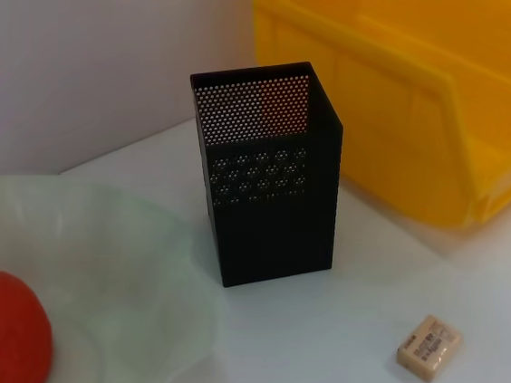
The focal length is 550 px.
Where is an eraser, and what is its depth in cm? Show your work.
Location: (428, 350)
Endpoints: (410, 370), (448, 326)
Apparent size = √((448 − 410)² + (370 − 326)²) = 58 px
Real size ≈ 3.4 cm
Distance from the camera = focal length × real size / apparent size = 550 × 3.4 / 58 = 32.2 cm
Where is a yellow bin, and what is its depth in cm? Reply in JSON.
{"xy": [454, 94], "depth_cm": 29.5}
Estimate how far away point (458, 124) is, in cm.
30.3
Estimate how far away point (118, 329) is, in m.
0.318
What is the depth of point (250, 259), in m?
0.330
